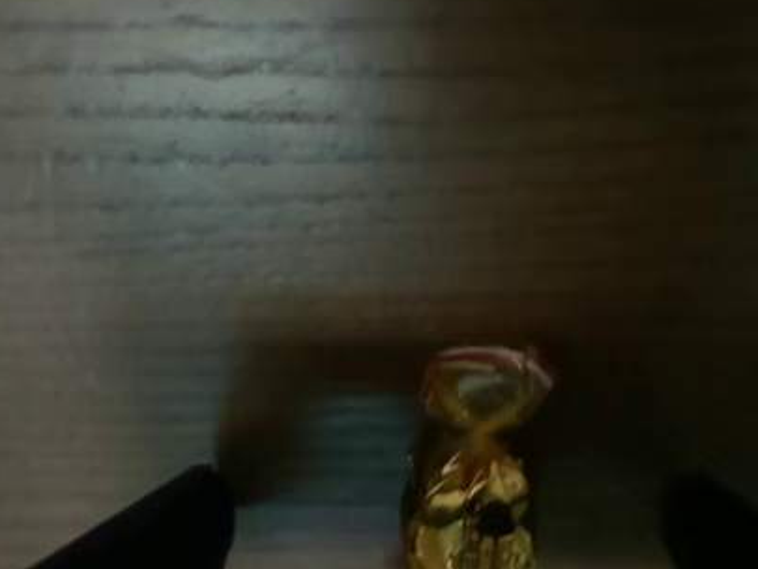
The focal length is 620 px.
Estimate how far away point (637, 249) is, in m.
0.083
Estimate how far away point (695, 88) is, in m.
0.076
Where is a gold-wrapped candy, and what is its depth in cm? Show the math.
Location: (474, 485)
Endpoints: (408, 472), (529, 498)
Apparent size = sqrt((529 - 408)**2 + (498 - 472)**2) = 124 px
Real size ~ 1.8 cm
Distance from the camera = focal length * real size / apparent size = 620 * 1.8 / 124 = 9.0 cm
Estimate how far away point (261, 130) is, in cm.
7.7
